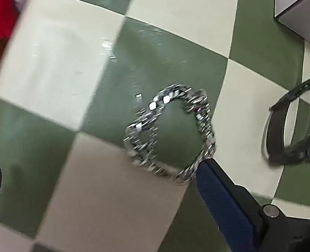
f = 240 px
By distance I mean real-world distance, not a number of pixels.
How far does pixel 97,174 sit from pixel 11,152? A rough figure will do.
2 inches
What distance separates pixel 0,140 from pixel 36,150? A rough figure will do.
1 inch
Where along the depth axis is pixel 244,85, counting from the camera? A rough figure will do.
6 inches
